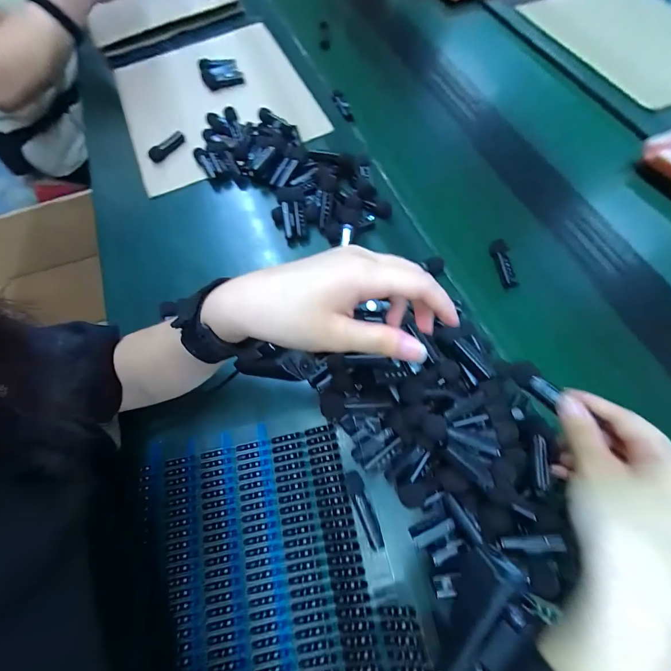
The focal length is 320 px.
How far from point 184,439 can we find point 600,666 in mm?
330

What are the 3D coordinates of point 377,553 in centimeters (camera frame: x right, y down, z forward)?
(3.5, 18.2, 27.9)

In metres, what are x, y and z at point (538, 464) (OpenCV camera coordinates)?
(0.172, 0.109, 0.284)

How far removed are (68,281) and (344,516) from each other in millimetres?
779

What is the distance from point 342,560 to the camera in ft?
0.928

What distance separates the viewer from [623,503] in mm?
160

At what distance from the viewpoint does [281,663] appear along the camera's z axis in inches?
10.55

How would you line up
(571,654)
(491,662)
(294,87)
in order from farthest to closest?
(294,87), (491,662), (571,654)

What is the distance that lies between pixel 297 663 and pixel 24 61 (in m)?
0.861

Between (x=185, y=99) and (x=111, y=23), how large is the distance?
0.536 ft

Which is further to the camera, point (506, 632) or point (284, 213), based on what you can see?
point (284, 213)

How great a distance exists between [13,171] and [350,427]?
107.6 centimetres

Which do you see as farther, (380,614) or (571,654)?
(380,614)

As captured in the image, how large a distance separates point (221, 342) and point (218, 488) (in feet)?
0.630

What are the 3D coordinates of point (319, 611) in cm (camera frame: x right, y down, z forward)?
(-1.4, 22.9, 27.8)

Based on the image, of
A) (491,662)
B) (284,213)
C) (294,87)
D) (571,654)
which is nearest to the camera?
(571,654)

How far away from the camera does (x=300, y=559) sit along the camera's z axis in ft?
0.959

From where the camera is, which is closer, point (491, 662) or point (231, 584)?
point (491, 662)

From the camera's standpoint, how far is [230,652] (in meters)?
0.272

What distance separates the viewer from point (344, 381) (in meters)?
0.332

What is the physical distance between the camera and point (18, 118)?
0.662m

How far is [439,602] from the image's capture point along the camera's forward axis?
273mm

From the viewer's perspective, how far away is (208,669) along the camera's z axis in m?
0.268
